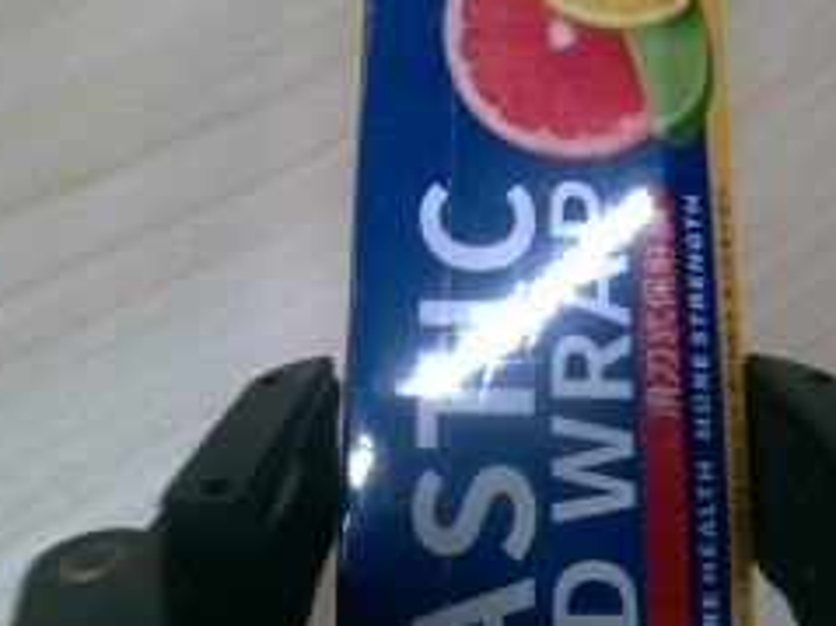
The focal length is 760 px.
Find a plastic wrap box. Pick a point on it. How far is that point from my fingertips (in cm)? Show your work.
Where the fingertips would meet: pixel (530, 414), depth: about 11.4 cm
Plastic wrap box: pixel (536, 379), depth: about 7.9 cm
Ahead = object depth - fingertip depth = 7.9 - 11.4 = -3.5 cm
Right of the fingertips: about -0.2 cm
Down from the fingertips: about -0.6 cm
Straight-line distance = sqrt(ahead^2 + right^2 + down^2) = sqrt((-3.5)^2 + (-0.2)^2 + (-0.6)^2) = 3.6 cm
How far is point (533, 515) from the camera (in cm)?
7.6
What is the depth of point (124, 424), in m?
0.133
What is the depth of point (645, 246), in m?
0.083
